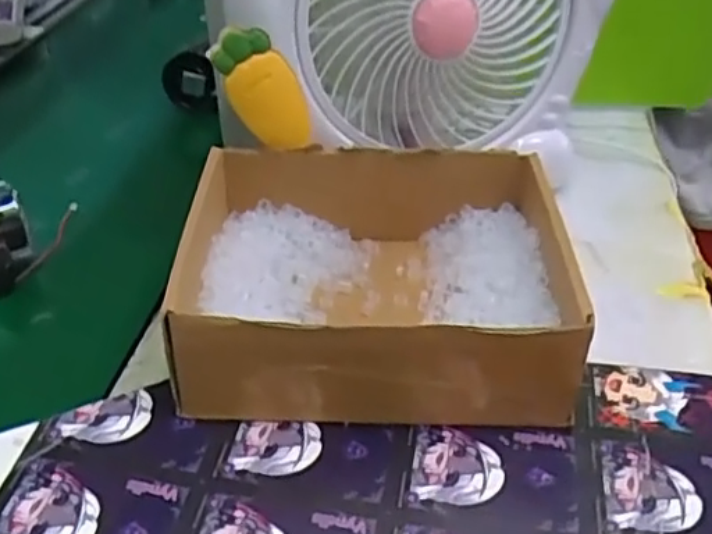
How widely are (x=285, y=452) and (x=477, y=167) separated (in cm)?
22.0

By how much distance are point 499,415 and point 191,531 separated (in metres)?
0.164

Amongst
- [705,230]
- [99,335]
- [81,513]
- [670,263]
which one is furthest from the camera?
[705,230]

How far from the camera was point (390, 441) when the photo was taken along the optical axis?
1.325ft

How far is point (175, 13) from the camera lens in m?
1.010

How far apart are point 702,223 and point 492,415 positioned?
67.9 cm

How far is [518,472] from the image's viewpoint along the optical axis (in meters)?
0.389

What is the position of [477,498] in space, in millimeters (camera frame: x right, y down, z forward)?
(58, 111, 376)

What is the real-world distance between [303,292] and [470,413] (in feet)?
0.423

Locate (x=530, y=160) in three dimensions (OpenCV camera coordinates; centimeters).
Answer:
(10.8, -6.6, 48.9)

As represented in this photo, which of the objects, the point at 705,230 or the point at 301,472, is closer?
the point at 301,472

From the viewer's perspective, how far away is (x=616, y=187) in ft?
1.929

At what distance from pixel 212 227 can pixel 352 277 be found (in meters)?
0.094

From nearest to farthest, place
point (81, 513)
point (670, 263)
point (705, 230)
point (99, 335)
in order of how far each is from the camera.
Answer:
point (81, 513), point (670, 263), point (99, 335), point (705, 230)

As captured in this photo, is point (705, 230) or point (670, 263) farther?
point (705, 230)

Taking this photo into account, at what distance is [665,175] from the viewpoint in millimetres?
597

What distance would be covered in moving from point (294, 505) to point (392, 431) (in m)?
0.067

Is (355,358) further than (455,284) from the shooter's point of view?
No

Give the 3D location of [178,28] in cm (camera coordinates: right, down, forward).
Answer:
(-23.3, -31.3, 102.4)

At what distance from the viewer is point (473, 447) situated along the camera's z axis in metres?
0.400

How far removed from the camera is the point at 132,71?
1110 millimetres

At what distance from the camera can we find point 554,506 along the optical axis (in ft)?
1.219

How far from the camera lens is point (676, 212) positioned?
57.5 centimetres
